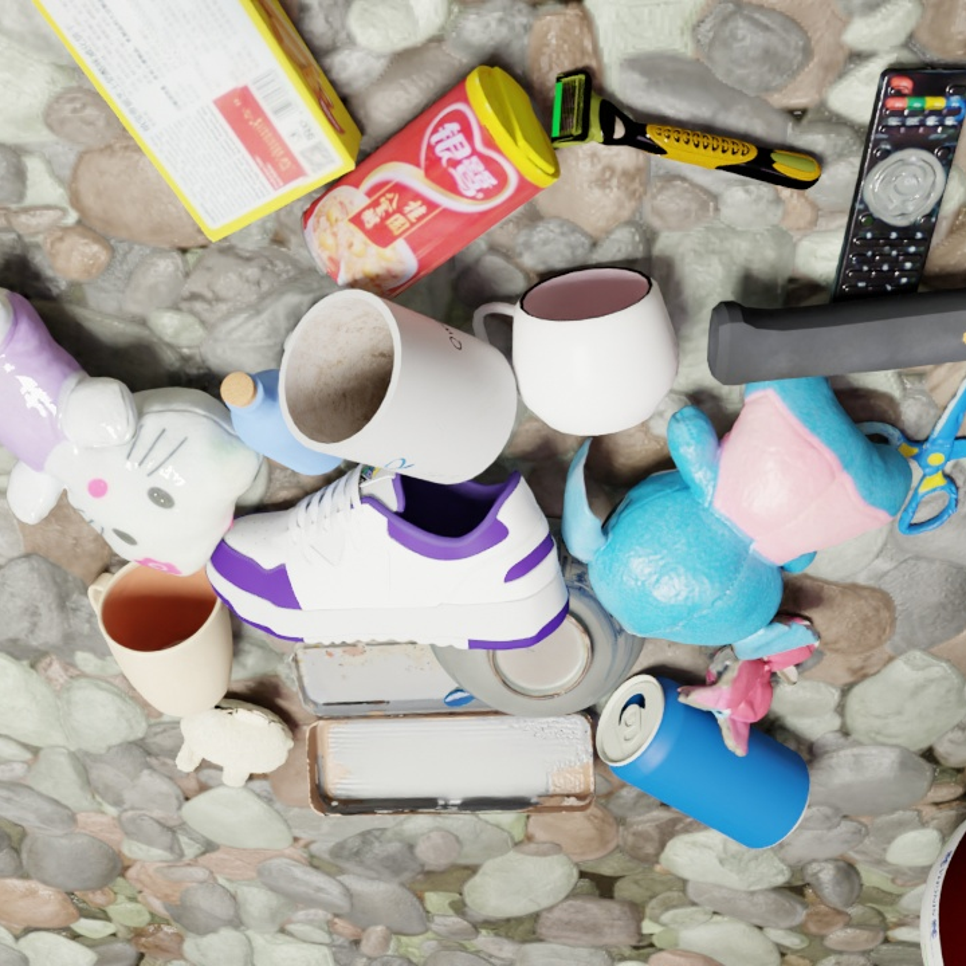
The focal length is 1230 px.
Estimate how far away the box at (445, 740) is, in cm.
90.4
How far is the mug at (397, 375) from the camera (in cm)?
65.9
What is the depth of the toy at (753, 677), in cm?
84.8
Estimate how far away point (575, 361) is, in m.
0.642
